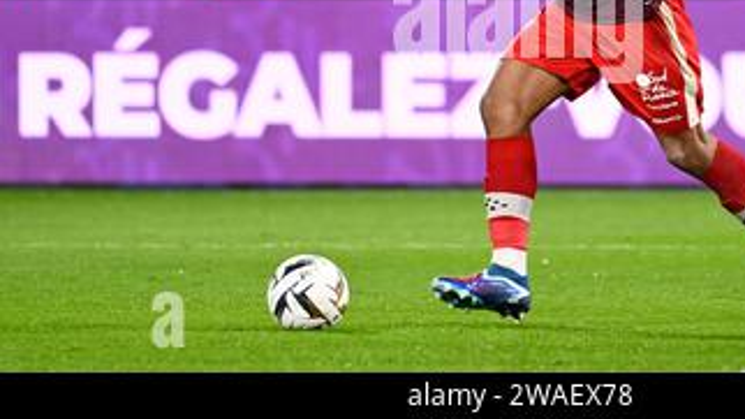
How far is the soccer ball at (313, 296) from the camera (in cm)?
944.5
